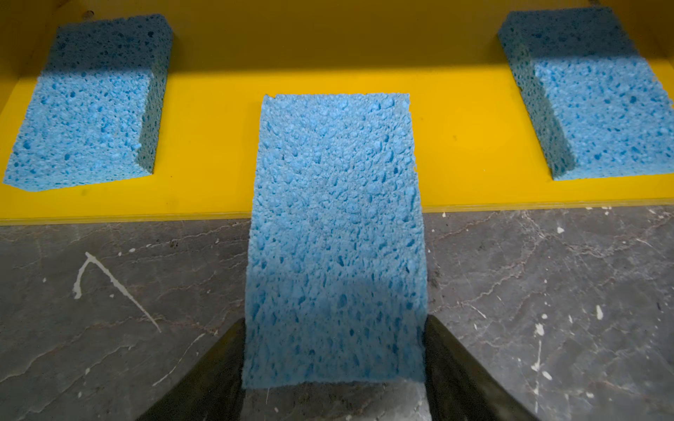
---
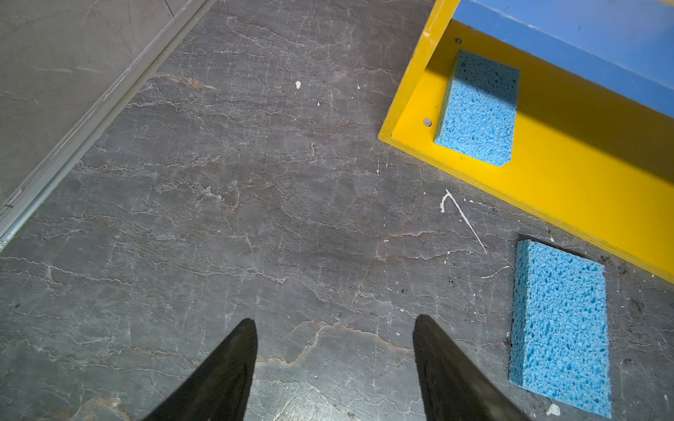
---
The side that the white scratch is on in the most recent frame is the right.
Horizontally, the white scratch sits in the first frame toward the left.
